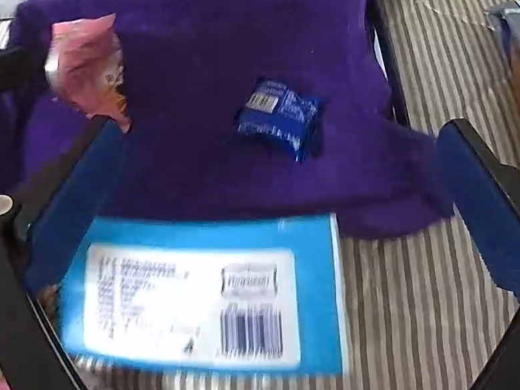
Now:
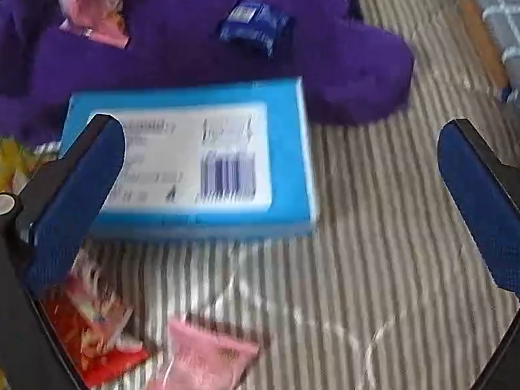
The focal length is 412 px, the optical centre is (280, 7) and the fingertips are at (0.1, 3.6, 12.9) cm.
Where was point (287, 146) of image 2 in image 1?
[318, 303]
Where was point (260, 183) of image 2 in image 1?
[287, 341]
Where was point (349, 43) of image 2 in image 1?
[389, 142]
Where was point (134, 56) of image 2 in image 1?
[137, 152]
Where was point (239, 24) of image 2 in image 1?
[260, 114]
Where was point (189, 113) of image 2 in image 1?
[204, 254]
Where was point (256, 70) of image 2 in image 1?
[282, 181]
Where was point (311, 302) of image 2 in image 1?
out of view
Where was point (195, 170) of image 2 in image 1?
[214, 323]
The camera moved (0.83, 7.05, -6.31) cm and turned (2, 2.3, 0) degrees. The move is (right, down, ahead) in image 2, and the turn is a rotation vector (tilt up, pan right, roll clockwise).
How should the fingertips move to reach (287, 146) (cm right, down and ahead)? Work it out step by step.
Same point in image 1: (318, 303)
Lens distortion: too large to triangulate
Depth by eye: about 22.2 cm
Right of the camera: about 0.4 cm
Down from the camera: about 7.8 cm
Offset = (right, down, depth) - fingertips = (0.4, 7.8, 22.2) - (0.1, 3.6, 12.9) = (0.3, 4.2, 9.3) cm
Is that point where the fingertips would close? no
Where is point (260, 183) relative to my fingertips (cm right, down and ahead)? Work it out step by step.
Same point in image 1: (287, 341)
Lens distortion: too large to triangulate
Depth by eye: about 20.8 cm
Right of the camera: about -1.1 cm
Down from the camera: about 9.5 cm
Offset = (right, down, depth) - fingertips = (-1.1, 9.5, 20.8) - (0.1, 3.6, 12.9) = (-1.2, 5.9, 7.9) cm
Is that point where the fingertips would close? no
